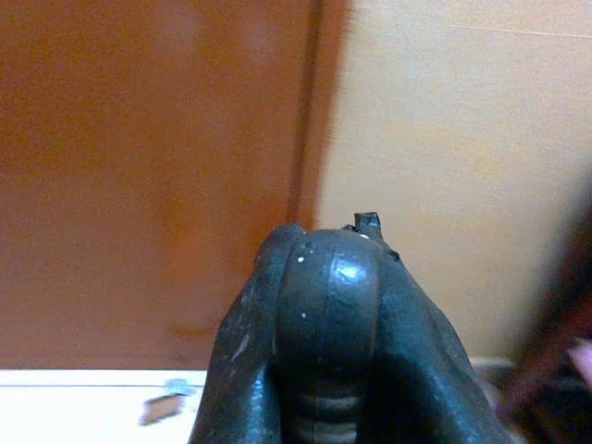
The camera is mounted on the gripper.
Depth to the point at [527, 297], please. In centimetres, please. Leave out the unit.

78

Checking: how far is the point at [527, 297] from the point at [497, 210], in centimetres? Leave out the unit.

29

Estimate how far the point at [483, 92] lies from the point at [213, 381] in the physical scene. In centimetres, please. Leave out the unit.

53

what is distance of the point at [483, 92] to the camera
In centimetres, please. Leave out the unit.

48

distance the point at [418, 211] and the point at [279, 274]
In centimetres, please. Leave out the unit.

56

please estimate depth for the point at [48, 388]
In centimetres, please. Leave out the unit.

80

Find the distance between the point at [497, 210] and the camera. In centimetres, please. Leave out the unit.

61

